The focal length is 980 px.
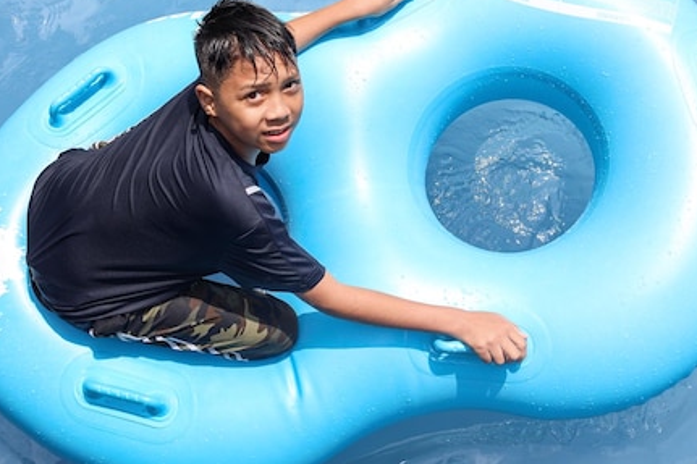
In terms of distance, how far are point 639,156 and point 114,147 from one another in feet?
3.58

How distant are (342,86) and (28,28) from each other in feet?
4.31

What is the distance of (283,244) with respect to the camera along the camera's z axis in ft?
5.85

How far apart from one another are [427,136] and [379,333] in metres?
0.49

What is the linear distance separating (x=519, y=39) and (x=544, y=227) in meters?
0.63

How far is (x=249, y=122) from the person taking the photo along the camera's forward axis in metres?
1.72

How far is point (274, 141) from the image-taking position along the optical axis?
5.81 feet

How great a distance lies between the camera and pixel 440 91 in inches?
86.5

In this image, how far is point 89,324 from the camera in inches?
78.6

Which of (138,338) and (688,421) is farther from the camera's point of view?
(688,421)

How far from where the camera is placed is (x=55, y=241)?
189cm

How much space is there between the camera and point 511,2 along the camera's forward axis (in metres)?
2.17

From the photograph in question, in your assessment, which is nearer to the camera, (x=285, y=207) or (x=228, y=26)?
(x=228, y=26)

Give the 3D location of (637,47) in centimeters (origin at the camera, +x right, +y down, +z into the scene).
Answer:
(63, -40, 210)

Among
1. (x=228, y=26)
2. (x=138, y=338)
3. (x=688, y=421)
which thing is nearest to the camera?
(x=228, y=26)

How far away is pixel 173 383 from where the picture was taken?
2.06m

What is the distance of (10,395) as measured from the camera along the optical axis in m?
2.10

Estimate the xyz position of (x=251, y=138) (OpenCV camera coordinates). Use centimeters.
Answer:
(-17, -17, 176)

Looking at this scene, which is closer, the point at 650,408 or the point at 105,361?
the point at 105,361

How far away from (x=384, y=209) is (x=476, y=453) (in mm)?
780

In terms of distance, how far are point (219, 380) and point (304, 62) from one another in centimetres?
72

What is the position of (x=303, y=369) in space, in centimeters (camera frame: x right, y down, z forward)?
(-10, 29, 209)

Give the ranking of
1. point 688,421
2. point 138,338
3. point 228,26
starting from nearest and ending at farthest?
1. point 228,26
2. point 138,338
3. point 688,421
